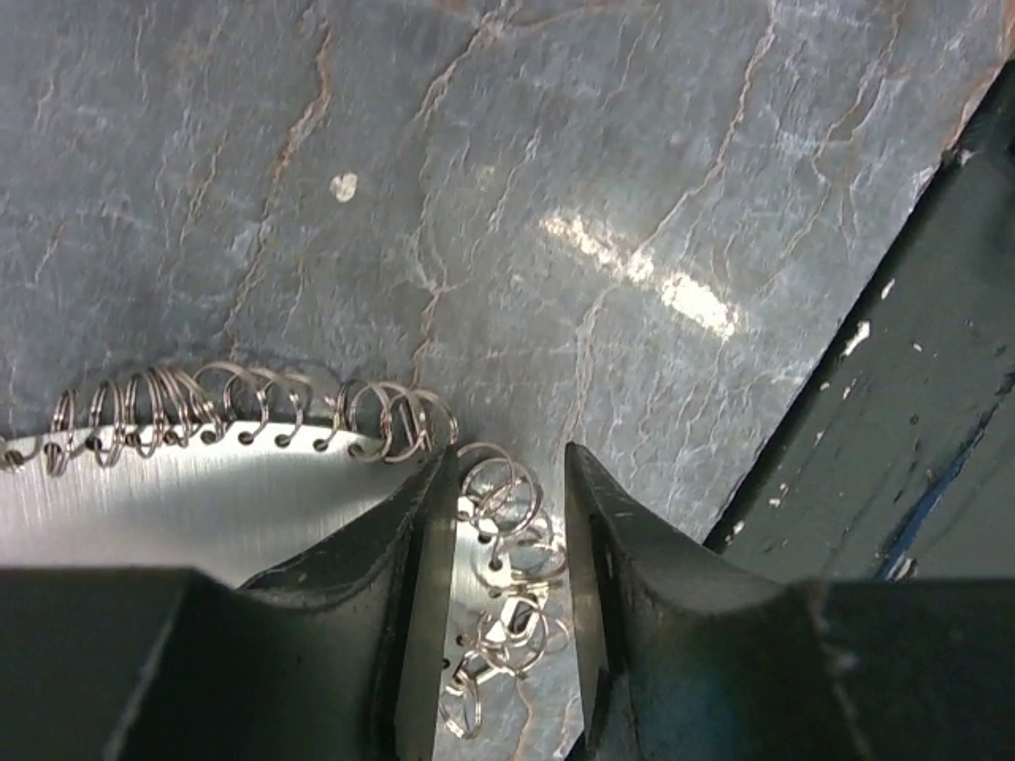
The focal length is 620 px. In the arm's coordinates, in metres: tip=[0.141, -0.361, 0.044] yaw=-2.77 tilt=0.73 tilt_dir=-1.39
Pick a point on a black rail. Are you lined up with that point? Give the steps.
Black rail: pixel (904, 398)
Spot straight below the gripper: (491, 427)
Offset right in the image ~ 0.138 m
Offset up in the image ~ 0.003 m
Image right, in the arm's axes = (cos(yaw), sin(yaw)) = (cos(-2.77), sin(-2.77)) = (-0.932, -0.363)
Image up, in the arm's axes = (-sin(yaw), cos(yaw)) = (0.363, -0.932)
Move = offset right * image right + offset up * image up = 0.138 * (-0.932, -0.363) + 0.003 * (0.363, -0.932) = (-0.128, -0.053) m
Goal = tip + move = (0.141, -0.361) + (-0.128, -0.053) = (0.013, -0.414) m
Length of the move = sqrt((-0.128)**2 + (-0.053)**2) = 0.139 m
Lined up (within 0.02 m)? 0.139 >= 0.02, so no
